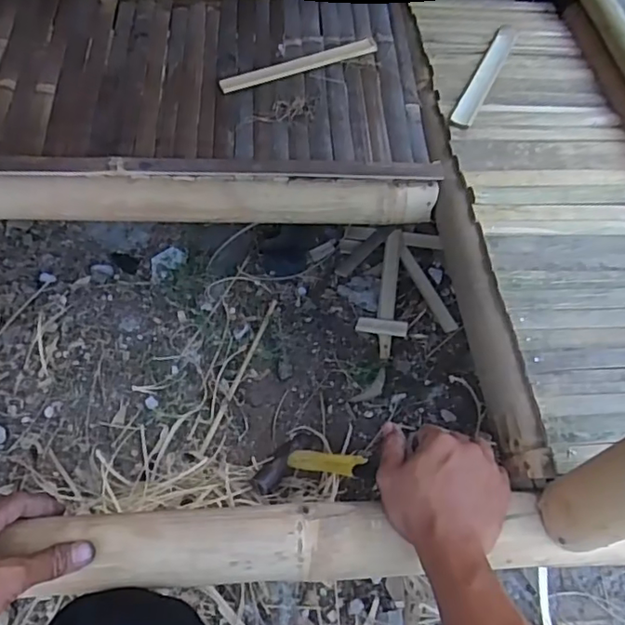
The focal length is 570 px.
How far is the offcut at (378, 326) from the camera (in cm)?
85.5
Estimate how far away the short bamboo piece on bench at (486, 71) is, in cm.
81.7
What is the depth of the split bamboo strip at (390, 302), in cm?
89.2
